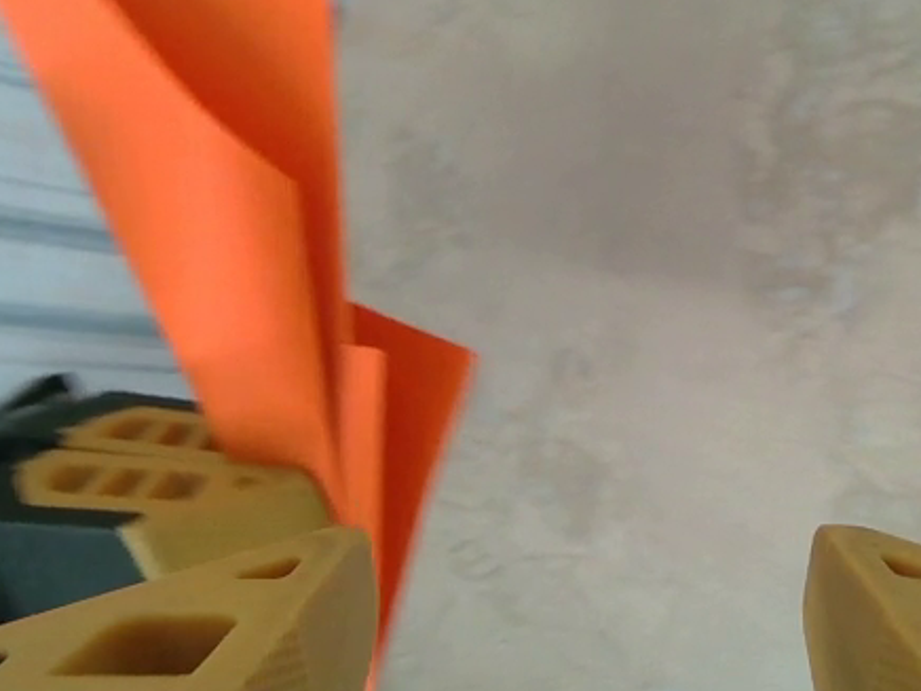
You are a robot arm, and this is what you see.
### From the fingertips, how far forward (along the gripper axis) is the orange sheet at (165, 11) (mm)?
around 101 mm

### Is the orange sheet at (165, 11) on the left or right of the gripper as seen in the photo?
left

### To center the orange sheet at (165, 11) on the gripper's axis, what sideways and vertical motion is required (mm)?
left: 86 mm, then up: 43 mm

